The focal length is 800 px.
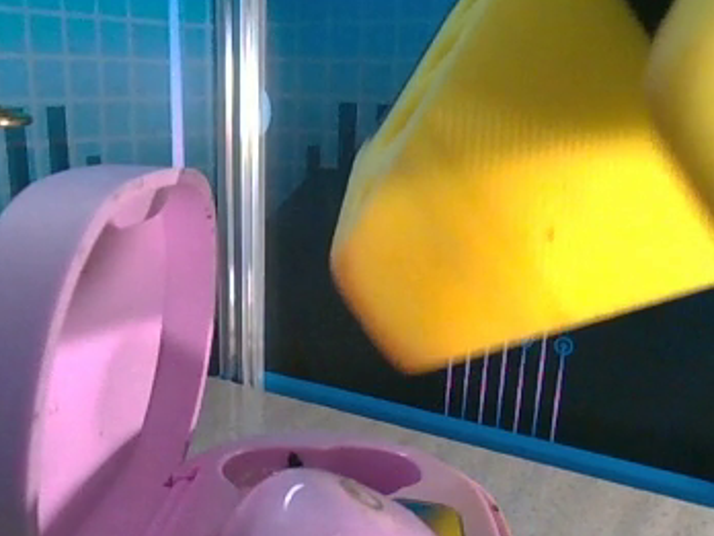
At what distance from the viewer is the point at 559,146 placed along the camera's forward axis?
95mm

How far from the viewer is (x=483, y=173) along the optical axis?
0.091 metres

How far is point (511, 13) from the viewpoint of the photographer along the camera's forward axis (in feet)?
0.314

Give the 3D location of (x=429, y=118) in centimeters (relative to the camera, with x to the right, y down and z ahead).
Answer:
(0.8, -1.6, 8.9)

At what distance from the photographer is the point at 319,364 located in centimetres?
89.5

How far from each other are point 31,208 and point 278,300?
851 mm

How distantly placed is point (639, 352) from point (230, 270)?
42.8cm

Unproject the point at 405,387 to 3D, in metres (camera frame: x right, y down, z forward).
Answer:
(0.050, 0.126, 0.841)

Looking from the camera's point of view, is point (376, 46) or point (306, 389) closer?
point (376, 46)

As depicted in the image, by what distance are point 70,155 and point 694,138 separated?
71.6cm

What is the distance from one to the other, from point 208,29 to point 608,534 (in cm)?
60.5

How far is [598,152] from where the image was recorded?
0.097 metres

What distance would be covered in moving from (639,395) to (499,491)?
0.169 m

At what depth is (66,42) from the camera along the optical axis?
2.240 ft

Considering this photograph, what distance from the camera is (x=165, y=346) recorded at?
4.01 inches

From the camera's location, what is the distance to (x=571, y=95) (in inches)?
3.81

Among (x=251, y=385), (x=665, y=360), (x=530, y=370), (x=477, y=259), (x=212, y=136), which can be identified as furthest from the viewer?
(x=251, y=385)

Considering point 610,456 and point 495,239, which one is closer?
point 495,239

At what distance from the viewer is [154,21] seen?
767 millimetres

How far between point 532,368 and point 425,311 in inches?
27.89

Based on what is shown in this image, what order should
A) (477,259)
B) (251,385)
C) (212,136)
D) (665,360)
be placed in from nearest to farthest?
(477,259) → (665,360) → (212,136) → (251,385)

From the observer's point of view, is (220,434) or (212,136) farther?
(212,136)

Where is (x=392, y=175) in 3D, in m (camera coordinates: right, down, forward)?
(0.004, -0.010, 0.087)
